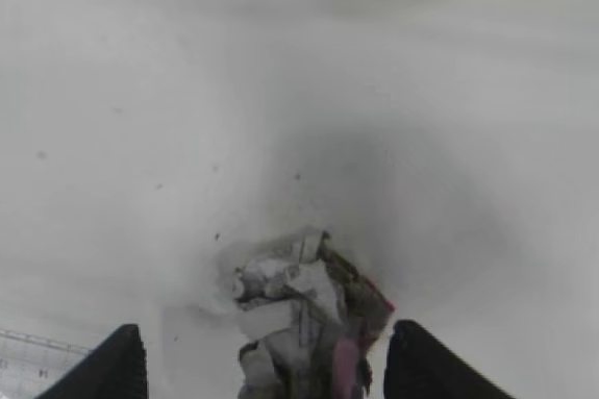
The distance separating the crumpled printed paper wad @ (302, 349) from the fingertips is 1.9 centimetres.
